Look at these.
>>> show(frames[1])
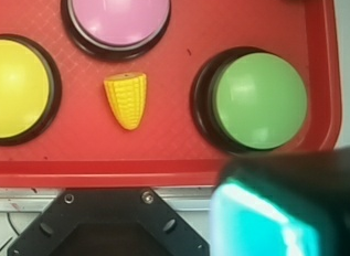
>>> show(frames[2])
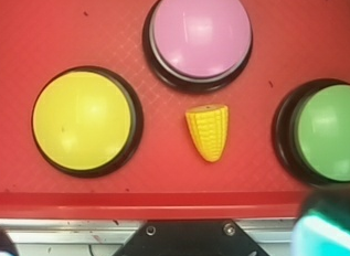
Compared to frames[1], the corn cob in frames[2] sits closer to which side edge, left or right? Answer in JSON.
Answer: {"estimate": "right"}
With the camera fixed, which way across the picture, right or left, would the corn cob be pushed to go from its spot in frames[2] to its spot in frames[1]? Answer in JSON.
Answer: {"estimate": "left"}
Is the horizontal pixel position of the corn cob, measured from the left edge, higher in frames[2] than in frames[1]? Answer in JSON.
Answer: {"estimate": "yes"}
